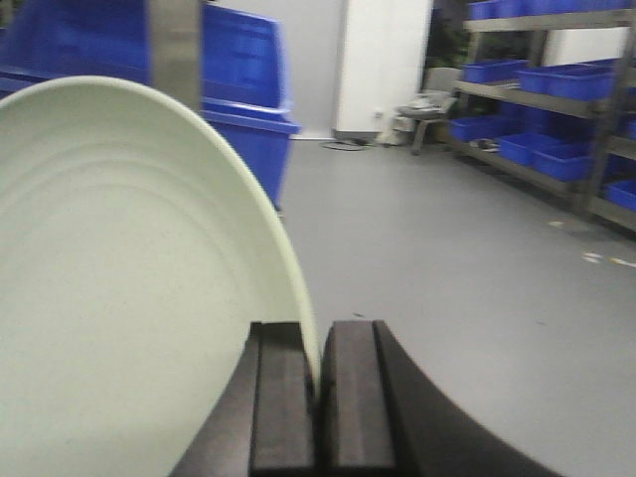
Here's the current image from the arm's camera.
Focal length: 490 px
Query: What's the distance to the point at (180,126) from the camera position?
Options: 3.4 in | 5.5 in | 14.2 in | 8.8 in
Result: 5.5 in
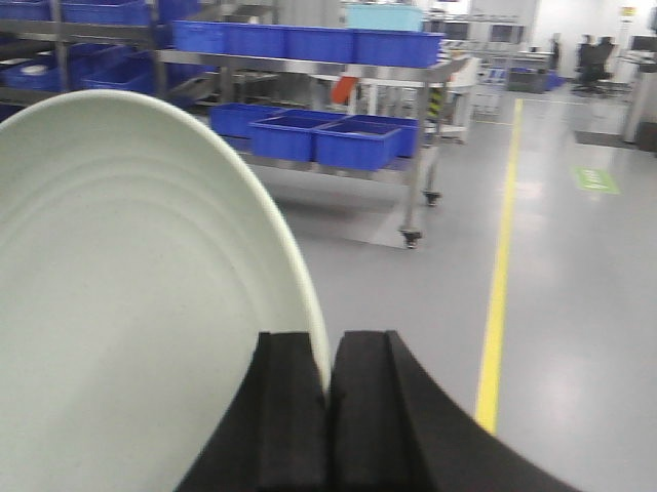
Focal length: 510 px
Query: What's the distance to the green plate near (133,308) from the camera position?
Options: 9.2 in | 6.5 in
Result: 6.5 in
